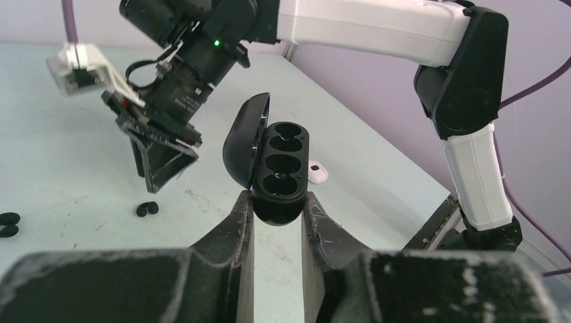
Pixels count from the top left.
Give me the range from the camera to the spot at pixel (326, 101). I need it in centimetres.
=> 87.4 cm
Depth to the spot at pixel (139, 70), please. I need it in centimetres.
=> 61.3 cm
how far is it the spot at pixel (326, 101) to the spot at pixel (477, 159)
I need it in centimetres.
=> 55.8 cm
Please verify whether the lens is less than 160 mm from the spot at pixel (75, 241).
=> Nope
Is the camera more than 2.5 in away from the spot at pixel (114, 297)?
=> Nope
